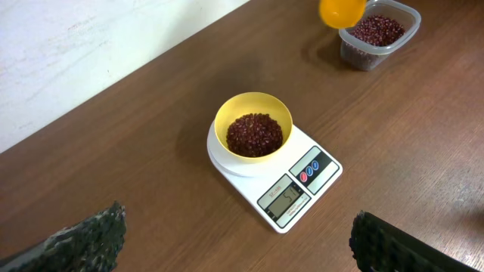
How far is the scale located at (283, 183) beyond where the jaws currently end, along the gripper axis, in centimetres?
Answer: 24.7 cm
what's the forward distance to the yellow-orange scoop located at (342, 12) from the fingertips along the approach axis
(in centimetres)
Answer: 33.7 cm
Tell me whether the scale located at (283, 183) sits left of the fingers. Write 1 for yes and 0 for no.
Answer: 0
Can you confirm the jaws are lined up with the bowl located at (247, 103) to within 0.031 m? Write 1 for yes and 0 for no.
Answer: 0
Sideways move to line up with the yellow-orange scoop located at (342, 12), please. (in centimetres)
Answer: right: 14.8 cm
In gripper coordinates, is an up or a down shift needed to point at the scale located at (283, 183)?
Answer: down
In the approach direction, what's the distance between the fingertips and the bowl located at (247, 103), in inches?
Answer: 13.0 in
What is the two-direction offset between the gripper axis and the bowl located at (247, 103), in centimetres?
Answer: right: 0.8 cm, down: 6.1 cm
